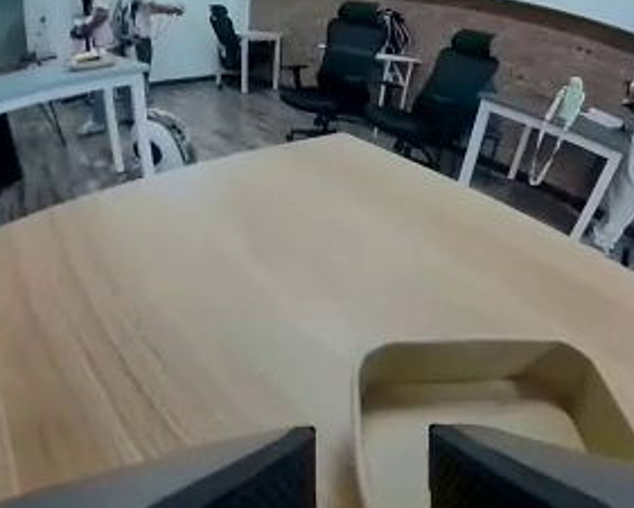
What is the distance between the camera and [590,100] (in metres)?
1.828

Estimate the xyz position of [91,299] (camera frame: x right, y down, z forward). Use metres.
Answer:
(-0.181, 0.035, 0.253)

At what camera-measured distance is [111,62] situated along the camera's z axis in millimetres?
1346

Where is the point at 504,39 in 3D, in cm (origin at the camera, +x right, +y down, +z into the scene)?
(136.8, -166.4, 208.3)

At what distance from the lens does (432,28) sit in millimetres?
2450

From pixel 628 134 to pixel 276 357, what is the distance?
2.480 m

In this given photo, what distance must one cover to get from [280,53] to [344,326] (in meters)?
4.446

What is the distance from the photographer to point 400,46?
2668 millimetres

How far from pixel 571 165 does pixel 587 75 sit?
2.338 feet

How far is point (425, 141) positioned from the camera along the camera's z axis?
1.859 meters

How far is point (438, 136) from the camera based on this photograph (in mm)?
1852

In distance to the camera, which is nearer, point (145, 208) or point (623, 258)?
point (145, 208)

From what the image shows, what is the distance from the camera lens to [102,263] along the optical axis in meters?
0.288

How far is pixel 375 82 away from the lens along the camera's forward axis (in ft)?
6.612

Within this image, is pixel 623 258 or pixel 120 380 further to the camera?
pixel 623 258

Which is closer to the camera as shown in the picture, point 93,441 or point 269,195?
point 93,441

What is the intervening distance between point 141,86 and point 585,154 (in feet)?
9.492

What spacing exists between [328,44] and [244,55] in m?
1.871

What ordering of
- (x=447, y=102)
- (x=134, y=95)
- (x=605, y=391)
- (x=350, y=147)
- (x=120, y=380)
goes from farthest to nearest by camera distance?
(x=447, y=102) → (x=134, y=95) → (x=350, y=147) → (x=120, y=380) → (x=605, y=391)

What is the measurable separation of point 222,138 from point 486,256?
267.4cm

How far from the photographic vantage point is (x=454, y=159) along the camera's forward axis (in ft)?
8.522

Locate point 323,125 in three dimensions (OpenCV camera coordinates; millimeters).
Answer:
(34, -948, 2424)

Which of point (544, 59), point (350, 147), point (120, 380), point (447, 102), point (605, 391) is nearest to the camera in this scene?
point (605, 391)
